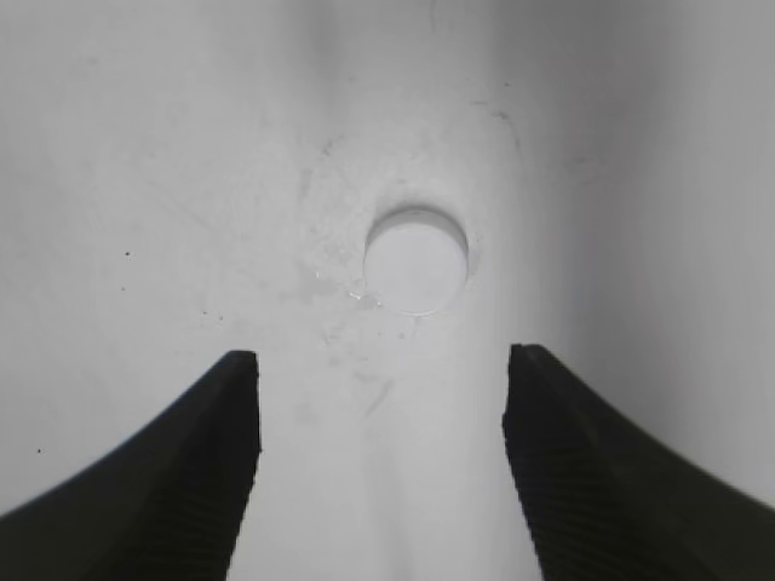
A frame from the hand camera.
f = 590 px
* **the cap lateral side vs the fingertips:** right
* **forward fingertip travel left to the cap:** 102 mm
